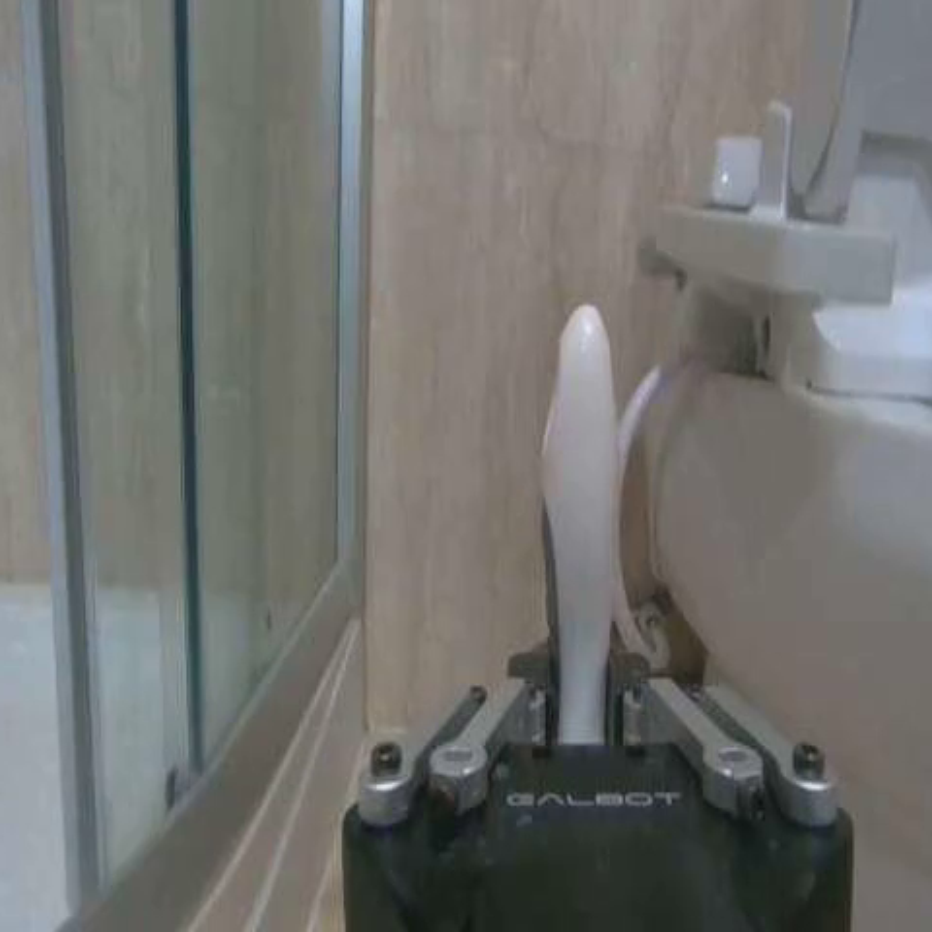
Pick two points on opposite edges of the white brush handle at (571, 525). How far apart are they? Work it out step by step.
Actual size ≈ 1.9 cm
Edges: (548, 525), (614, 525)
Size in pixels = 614 - 548 = 66 px
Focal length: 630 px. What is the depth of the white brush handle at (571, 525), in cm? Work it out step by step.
Depth = focal length × actual size / size in pixels = 630 × 1.9 / 66 = 18.1 cm
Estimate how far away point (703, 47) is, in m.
0.784
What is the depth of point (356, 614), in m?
0.825
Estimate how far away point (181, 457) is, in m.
0.402
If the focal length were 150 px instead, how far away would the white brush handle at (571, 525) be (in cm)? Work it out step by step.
Depth = focal length × actual size / size in pixels = 150 × 1.9 / 66 = 4.3 cm
